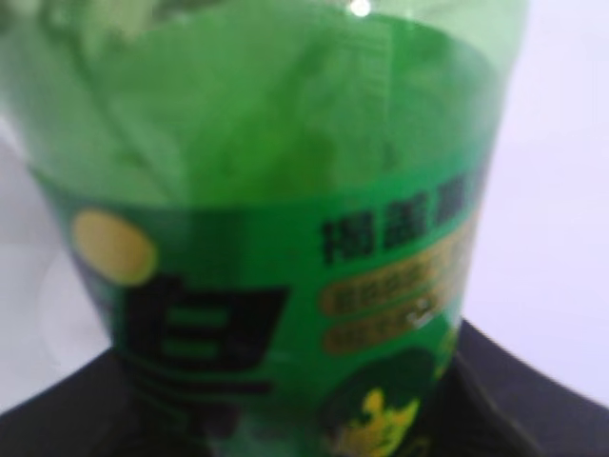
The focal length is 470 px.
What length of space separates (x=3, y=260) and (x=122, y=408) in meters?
0.201

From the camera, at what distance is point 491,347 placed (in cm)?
8.2

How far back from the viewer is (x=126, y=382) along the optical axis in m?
0.073

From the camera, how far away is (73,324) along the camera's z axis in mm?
237

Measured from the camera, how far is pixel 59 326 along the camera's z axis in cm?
23.4

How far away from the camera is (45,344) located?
23.1cm

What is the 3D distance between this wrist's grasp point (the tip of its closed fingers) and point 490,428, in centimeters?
6.4

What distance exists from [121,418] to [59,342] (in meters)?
0.198

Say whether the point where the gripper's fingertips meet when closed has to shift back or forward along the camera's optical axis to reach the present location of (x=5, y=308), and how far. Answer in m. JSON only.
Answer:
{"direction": "forward", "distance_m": 0.100}

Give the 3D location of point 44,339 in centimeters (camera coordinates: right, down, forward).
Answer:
(-12.9, 6.3, 23.1)

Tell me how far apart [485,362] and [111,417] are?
0.191 ft

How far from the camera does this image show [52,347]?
0.757 ft

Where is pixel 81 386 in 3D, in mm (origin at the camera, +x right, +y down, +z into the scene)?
(-34, 27, 72)

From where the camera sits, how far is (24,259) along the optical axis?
23.4 cm

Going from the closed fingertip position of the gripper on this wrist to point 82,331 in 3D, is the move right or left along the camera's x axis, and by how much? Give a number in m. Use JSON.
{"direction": "left", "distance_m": 0.112}

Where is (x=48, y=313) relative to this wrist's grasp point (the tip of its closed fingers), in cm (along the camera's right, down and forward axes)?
(-12.7, 2.5, 11.2)

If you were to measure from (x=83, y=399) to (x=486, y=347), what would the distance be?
0.067 m

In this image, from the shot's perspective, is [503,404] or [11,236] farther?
[11,236]

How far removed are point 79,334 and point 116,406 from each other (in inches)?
7.69

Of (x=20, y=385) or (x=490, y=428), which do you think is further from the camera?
(x=20, y=385)

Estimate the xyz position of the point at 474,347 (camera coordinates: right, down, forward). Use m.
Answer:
(0.030, 0.024, 0.084)

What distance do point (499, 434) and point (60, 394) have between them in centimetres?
6.2

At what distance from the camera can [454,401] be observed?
0.077 metres

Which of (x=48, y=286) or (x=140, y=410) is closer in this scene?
(x=140, y=410)

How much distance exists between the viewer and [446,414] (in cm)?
8.1
